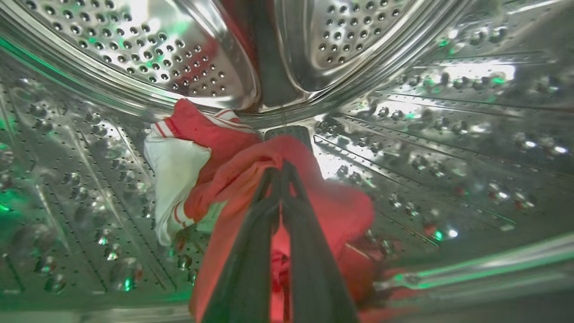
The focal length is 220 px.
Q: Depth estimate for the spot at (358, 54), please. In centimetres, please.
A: 28.8
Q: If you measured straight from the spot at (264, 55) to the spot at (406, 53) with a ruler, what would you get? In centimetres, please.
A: 17.9
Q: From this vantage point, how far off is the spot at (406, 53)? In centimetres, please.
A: 27.4
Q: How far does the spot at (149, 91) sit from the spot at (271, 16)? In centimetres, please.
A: 18.7
